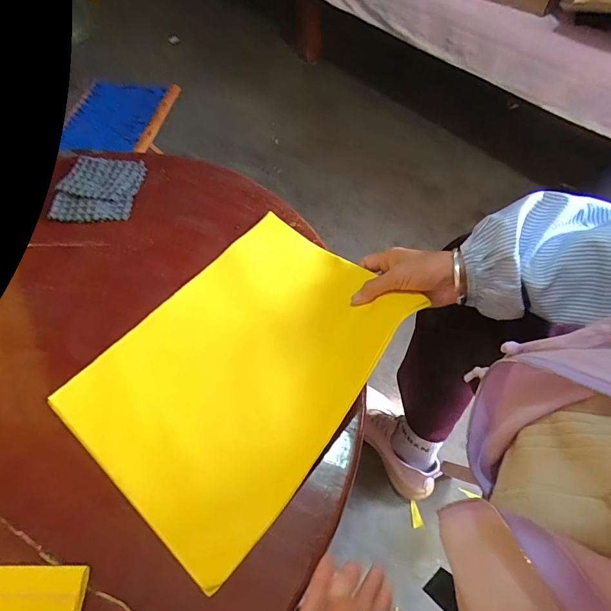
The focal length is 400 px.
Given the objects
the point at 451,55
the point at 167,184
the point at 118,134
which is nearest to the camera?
the point at 167,184

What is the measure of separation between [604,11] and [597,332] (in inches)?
46.07

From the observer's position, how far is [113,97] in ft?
3.623

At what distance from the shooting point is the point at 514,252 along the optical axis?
1.247ft

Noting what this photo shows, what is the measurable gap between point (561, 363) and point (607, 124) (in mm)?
1060

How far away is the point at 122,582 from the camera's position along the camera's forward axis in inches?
13.95

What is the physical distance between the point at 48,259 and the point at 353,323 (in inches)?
16.89

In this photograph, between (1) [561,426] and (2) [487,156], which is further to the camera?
(2) [487,156]

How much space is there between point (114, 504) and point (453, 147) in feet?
4.918

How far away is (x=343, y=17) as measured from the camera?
4.643 feet

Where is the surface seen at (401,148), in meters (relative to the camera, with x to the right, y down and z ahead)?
(0.391, -0.637, 1.619)

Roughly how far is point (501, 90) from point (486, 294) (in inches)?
40.19

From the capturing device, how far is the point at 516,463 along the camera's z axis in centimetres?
27.1

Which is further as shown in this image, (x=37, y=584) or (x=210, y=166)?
(x=210, y=166)

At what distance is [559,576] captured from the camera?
0.178 meters

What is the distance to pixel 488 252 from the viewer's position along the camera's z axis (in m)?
0.396

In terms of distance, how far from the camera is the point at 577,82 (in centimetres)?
97.1

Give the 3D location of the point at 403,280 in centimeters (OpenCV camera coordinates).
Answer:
(10.8, -2.8, 44.2)

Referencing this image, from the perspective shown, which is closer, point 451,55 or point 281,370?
point 281,370

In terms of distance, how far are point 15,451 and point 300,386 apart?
1.003 feet

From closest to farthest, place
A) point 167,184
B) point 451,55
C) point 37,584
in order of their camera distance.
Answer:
1. point 37,584
2. point 167,184
3. point 451,55

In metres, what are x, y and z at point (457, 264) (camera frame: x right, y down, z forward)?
(0.159, -0.043, 0.415)

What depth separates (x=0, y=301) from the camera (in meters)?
0.519
